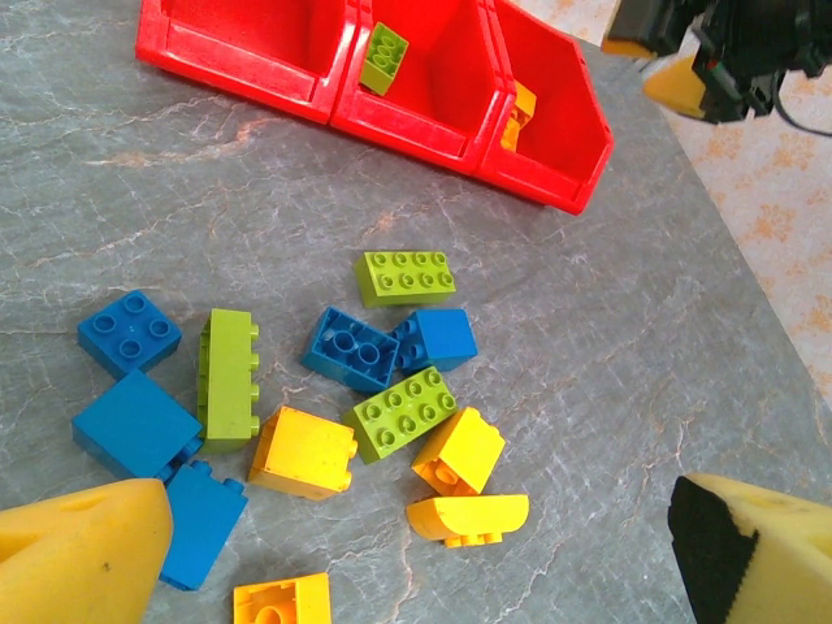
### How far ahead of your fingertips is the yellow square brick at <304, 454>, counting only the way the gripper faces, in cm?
Approximately 11.6 cm.

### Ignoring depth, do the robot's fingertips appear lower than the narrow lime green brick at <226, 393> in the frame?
Yes.

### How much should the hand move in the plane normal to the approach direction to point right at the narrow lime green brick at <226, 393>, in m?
0.087 m to the left; 0.062 m down.

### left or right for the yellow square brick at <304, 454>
Left.

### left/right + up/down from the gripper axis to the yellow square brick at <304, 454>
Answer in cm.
5.2 cm to the left; 9.1 cm down.

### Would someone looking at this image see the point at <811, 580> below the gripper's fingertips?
Yes.

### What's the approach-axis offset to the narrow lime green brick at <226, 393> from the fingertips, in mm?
Approximately 123 mm.

